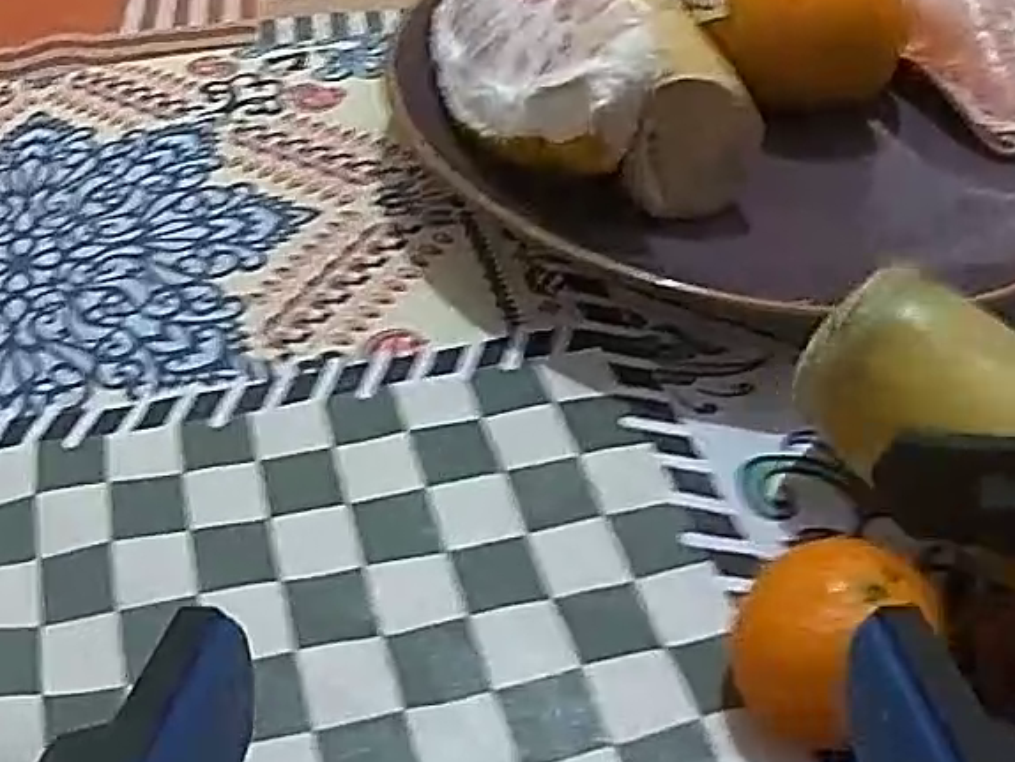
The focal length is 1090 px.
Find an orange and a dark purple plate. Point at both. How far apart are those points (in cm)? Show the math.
Orange: pixel (821, 591), depth: about 15.6 cm
Dark purple plate: pixel (851, 191), depth: about 26.8 cm
Difference in the image plane: about 8.4 cm
Depth difference = 26.8 - 15.6 = 11.2 cm
Distance = sqrt(difference in the image plane^2 + depth difference^2) = sqrt(8.4^2 + 11.2^2) = 14.0 cm
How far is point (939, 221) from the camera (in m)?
0.26
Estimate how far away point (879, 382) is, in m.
0.17
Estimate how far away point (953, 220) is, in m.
0.26
